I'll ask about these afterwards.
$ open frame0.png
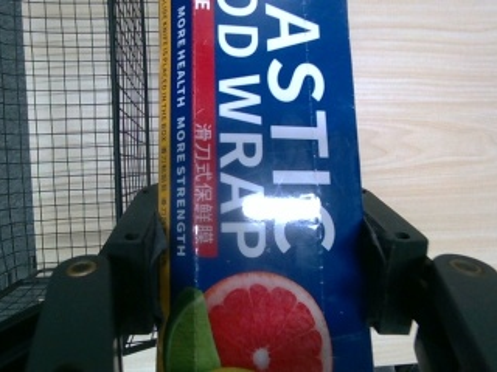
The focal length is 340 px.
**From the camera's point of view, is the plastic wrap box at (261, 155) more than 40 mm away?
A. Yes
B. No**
A. Yes

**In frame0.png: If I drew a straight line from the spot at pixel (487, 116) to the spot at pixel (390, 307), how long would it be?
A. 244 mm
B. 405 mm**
B. 405 mm

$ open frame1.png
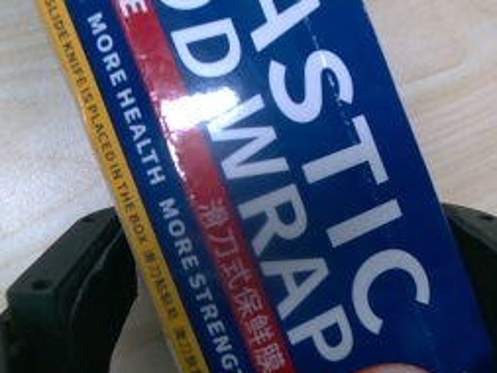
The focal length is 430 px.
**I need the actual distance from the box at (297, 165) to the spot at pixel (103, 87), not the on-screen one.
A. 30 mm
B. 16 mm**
A. 30 mm

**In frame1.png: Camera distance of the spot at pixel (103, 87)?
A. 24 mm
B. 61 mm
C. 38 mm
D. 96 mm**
B. 61 mm

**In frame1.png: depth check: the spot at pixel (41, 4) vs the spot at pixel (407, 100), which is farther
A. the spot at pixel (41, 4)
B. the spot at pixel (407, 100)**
B. the spot at pixel (407, 100)

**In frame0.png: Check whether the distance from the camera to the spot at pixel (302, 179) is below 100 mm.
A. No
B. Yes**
B. Yes

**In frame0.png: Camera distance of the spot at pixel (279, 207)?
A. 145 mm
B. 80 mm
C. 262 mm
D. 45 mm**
B. 80 mm

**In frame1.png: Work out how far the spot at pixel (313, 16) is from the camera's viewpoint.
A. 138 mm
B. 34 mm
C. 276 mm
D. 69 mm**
D. 69 mm

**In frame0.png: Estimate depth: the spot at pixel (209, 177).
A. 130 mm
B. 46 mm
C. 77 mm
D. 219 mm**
C. 77 mm

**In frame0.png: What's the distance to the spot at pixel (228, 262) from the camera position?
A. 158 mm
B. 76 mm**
B. 76 mm

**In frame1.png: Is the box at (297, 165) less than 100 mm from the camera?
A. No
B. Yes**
B. Yes

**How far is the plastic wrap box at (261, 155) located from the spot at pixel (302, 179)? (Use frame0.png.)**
11 mm

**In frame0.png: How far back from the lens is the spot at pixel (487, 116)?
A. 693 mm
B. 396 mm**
B. 396 mm

